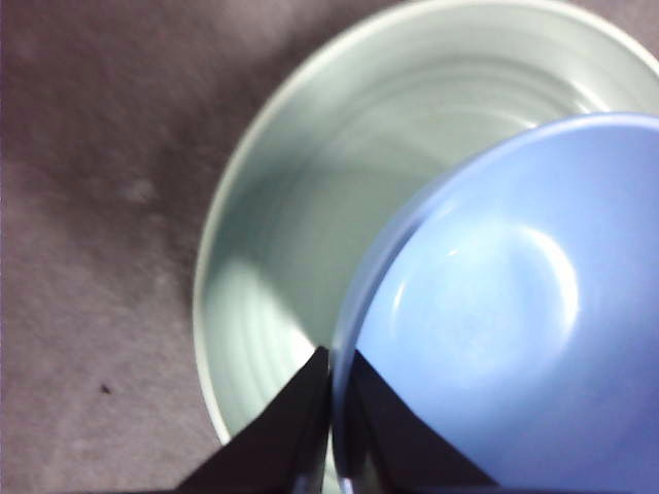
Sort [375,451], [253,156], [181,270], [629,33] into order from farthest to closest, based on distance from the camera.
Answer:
[629,33] → [181,270] → [253,156] → [375,451]

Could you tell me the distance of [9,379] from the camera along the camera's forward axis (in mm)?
156

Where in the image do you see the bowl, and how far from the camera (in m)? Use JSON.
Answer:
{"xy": [515, 309], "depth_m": 0.177}

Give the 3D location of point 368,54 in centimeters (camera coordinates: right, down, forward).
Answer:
(0.9, -5.9, 14.3)

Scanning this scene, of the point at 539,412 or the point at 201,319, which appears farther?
the point at 539,412

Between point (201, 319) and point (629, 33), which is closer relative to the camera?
point (201, 319)

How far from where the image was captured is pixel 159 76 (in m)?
0.15

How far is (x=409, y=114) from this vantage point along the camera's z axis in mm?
165

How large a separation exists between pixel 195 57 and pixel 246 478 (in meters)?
0.13

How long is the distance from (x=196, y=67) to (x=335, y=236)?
0.07m

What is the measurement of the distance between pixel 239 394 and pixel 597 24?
0.557 feet

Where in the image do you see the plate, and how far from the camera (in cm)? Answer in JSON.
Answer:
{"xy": [310, 186], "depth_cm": 16.1}

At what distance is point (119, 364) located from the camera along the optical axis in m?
0.16

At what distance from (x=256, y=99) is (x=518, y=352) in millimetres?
133

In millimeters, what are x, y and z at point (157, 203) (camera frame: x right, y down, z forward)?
(-61, -15, 158)

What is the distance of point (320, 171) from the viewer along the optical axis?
0.529 ft

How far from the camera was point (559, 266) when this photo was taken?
0.17 m

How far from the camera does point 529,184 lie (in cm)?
15.0

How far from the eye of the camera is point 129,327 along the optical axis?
0.16 meters
